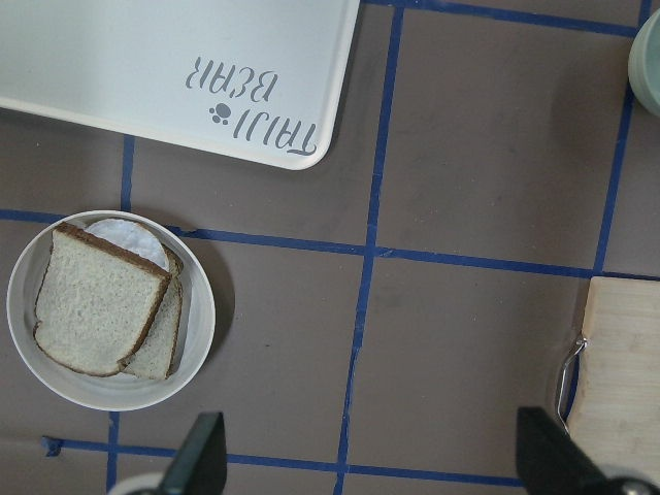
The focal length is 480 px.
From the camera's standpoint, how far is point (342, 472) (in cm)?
51.9

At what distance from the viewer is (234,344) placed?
0.497m

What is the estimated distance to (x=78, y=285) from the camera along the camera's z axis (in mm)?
440

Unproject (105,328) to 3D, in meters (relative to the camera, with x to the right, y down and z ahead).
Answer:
(-0.214, 0.076, 0.453)

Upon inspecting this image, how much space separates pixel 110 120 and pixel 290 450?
382mm

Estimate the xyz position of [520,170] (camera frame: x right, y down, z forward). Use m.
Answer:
(0.186, -0.076, 0.475)

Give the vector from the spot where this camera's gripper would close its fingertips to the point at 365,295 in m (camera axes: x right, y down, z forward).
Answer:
(0.022, -0.009, 0.331)

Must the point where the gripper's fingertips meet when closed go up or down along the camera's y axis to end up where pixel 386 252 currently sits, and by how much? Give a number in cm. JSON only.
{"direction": "up", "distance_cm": 5.3}

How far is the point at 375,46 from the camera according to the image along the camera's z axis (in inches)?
17.90

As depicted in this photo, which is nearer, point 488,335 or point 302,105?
point 302,105

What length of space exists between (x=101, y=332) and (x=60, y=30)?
28.5cm

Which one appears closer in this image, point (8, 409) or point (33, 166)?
point (33, 166)

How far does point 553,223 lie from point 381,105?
0.688 feet

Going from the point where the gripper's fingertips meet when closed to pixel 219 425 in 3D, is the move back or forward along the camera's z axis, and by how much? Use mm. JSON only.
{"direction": "back", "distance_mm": 20}

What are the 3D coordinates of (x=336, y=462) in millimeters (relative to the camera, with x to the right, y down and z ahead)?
(5, 232, 517)

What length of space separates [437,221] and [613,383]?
0.249 metres

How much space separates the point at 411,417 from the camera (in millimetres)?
511

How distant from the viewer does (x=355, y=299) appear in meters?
0.491

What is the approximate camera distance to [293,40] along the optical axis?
17.73 inches

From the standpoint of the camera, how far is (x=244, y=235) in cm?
48.0

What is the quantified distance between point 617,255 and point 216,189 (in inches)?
16.19

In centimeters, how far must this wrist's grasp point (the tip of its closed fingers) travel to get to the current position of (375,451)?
39.2

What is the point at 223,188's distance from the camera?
0.472 m

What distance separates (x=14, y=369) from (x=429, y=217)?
457 millimetres
